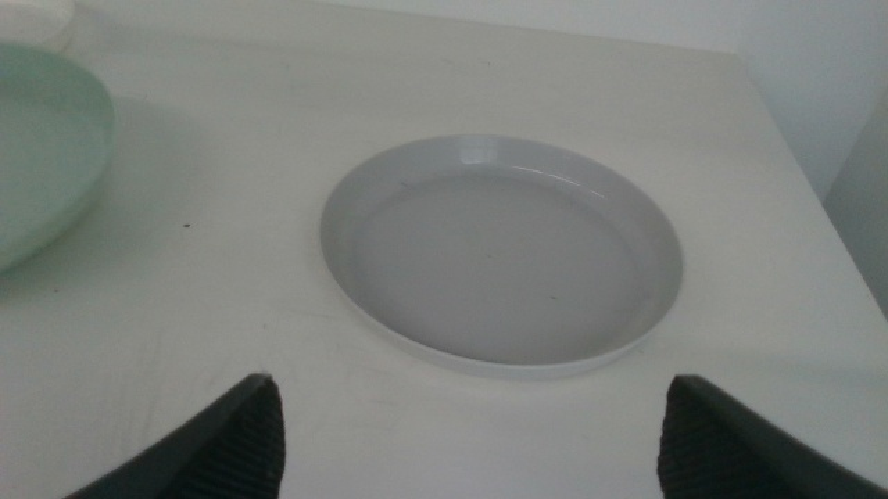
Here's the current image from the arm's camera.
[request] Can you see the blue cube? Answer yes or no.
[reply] no
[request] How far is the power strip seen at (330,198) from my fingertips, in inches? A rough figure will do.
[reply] I'd need a view that shows the power strip, and this one doesn't.
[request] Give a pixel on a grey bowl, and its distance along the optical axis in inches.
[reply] (501,257), 13 in
